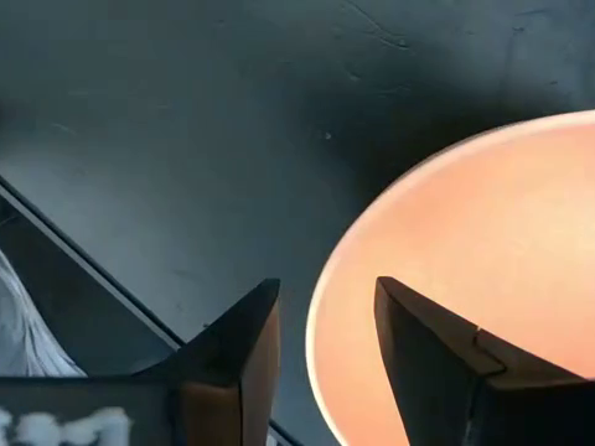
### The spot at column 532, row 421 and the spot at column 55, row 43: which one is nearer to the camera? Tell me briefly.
That would be the spot at column 532, row 421.

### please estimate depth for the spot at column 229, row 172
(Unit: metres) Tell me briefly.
Maybe 0.197m.

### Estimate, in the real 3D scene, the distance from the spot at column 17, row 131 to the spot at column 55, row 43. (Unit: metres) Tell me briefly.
Around 0.060m, point to point.

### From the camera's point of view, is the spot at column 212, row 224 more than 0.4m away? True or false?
false

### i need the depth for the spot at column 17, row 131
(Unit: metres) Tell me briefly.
That's 0.221m.

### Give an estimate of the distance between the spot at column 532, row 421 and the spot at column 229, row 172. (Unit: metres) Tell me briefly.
I get 0.169m.

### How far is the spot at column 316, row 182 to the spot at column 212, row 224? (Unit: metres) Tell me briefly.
Somewhere around 0.063m.

